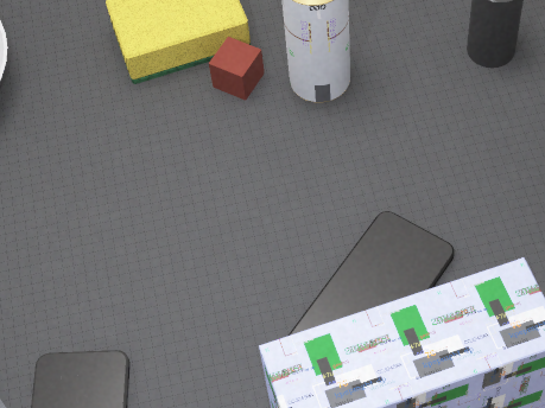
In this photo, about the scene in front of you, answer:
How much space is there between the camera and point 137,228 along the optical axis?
0.962 m

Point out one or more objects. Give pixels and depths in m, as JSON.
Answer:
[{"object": "cylinder", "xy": [495, 14], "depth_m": 0.962}, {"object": "sponge", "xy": [177, 23], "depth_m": 1.023}, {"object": "box", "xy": [419, 384], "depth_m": 0.633}]

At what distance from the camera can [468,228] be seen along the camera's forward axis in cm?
93.9

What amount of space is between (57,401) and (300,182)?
10.40 inches

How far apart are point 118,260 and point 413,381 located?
37.5 centimetres

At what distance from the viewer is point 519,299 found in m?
0.655

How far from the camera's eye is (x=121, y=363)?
890 mm

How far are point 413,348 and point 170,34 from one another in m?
0.466

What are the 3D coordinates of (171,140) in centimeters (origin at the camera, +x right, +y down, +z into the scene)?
(-8.6, -5.4, 100.6)

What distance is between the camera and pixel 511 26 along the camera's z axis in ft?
3.210

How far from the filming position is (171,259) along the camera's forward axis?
3.098ft

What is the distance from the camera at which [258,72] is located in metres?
1.023

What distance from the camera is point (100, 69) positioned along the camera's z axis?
1.052m

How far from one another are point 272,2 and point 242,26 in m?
0.069

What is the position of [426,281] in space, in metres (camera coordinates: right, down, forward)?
(0.120, 0.060, 0.908)
